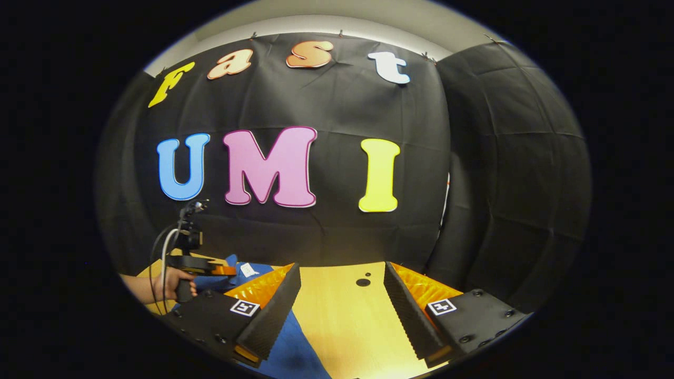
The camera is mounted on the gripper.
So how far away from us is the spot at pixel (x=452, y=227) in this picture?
66.0 cm.
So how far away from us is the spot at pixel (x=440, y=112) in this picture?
62.2 cm.
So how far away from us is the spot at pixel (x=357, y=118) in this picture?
56.0 cm.
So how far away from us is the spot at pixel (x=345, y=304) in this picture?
42.5 cm.
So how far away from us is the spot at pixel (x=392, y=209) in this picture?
63.4 cm.
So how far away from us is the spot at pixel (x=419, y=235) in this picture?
69.4 cm.
